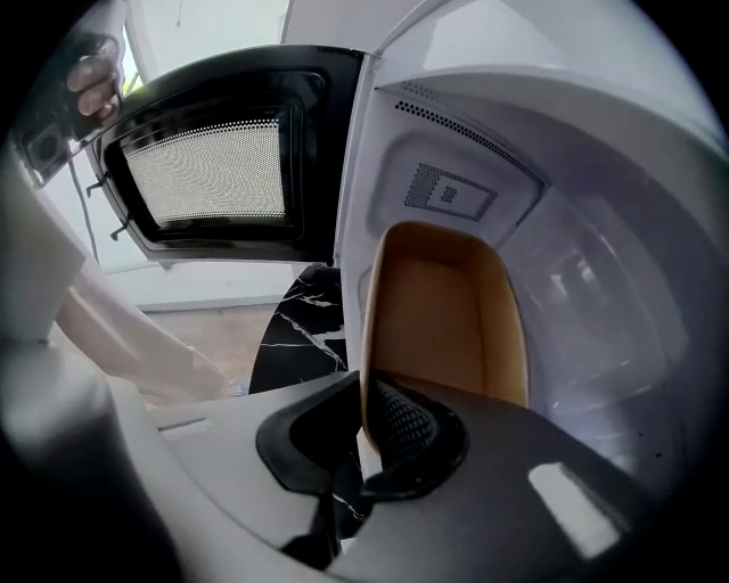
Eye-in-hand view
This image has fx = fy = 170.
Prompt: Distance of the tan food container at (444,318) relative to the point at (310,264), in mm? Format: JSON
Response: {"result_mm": 200}

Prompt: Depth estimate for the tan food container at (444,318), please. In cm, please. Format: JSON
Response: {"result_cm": 14.8}

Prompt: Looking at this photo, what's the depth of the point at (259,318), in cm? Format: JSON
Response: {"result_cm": 86.4}

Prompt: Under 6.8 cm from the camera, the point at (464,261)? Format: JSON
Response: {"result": false}

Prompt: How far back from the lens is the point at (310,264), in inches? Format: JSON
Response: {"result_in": 10.0}

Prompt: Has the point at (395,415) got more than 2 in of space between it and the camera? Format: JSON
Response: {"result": true}

